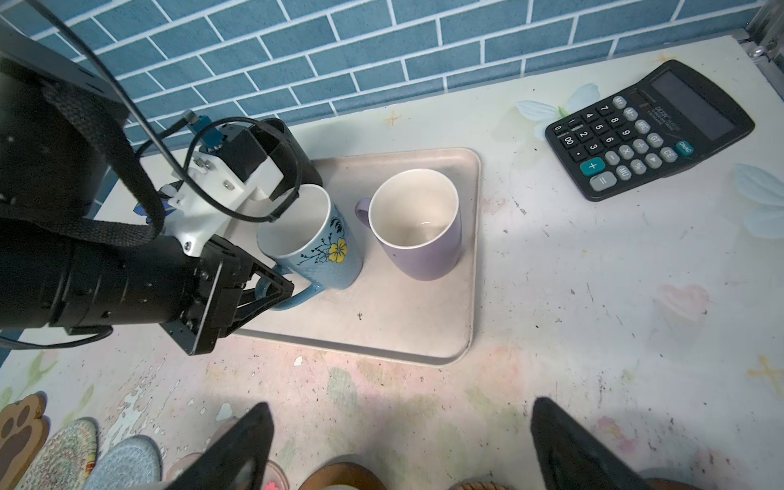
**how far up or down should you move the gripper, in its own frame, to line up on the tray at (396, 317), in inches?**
Down by 4 inches.

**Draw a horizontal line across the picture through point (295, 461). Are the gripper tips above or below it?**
Above.

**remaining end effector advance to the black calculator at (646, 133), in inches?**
10 inches.

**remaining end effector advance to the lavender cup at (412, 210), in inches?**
10 inches.

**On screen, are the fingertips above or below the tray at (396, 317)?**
Below.

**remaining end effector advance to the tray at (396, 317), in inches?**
7 inches.

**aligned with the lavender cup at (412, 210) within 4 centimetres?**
Yes.

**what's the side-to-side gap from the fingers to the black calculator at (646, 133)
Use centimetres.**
Right by 28 centimetres.

